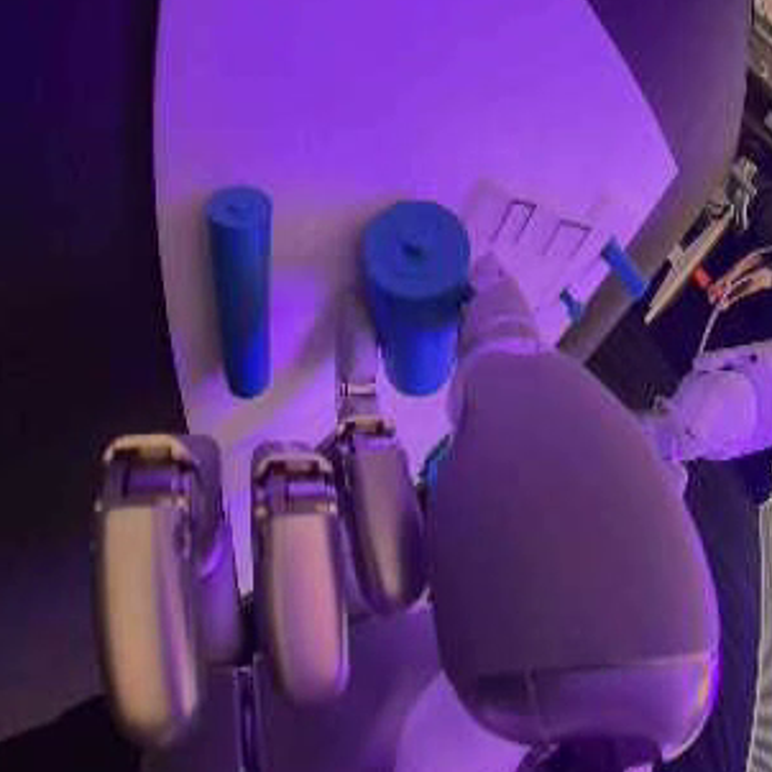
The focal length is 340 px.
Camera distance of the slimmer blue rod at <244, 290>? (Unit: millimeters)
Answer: 70
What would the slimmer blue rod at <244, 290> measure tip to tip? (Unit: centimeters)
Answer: 4.8
